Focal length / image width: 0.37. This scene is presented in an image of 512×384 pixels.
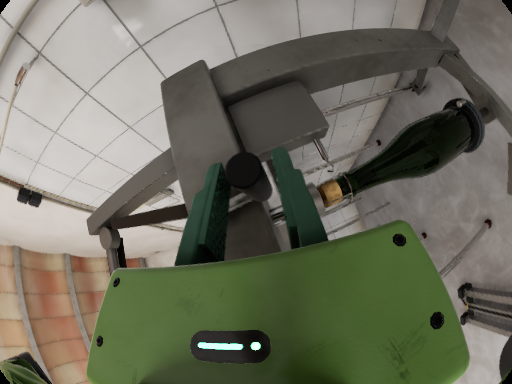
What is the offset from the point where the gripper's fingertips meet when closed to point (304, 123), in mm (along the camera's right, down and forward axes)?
(66, -62, 77)

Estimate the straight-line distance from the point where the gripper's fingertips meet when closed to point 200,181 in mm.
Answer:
73

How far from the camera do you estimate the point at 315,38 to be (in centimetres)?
21.7

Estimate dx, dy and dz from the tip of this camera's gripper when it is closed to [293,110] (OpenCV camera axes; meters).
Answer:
(0.054, -0.082, 0.082)

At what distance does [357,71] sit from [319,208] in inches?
9.93

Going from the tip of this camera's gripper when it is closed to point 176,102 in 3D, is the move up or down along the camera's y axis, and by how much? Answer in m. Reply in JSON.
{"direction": "up", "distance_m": 0.095}

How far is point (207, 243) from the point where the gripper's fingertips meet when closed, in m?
0.083

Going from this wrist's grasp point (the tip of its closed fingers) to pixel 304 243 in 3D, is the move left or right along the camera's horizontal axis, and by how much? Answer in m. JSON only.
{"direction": "right", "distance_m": 0.022}

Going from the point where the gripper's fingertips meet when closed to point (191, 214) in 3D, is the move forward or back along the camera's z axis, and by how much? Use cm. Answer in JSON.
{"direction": "back", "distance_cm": 5.2}

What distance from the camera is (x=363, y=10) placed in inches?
12.91

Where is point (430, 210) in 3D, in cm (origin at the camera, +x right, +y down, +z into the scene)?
(110.4, 11.7, 82.1)

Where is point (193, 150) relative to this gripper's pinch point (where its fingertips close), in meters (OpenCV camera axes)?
(-0.065, -0.022, 0.055)

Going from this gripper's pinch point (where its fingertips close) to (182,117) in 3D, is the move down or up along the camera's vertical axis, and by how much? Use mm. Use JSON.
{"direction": "up", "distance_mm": 68}

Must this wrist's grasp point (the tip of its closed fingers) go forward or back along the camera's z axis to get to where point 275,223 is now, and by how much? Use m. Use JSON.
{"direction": "forward", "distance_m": 0.075}

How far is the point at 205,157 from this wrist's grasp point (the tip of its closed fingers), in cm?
7.2

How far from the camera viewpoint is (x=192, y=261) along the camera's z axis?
68 millimetres

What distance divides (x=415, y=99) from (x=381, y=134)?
474 millimetres

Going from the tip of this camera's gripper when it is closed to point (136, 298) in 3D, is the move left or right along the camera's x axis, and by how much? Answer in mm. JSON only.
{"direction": "left", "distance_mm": 33}

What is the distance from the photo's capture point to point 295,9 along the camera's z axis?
32.9 centimetres

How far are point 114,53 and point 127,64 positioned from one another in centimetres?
5.2
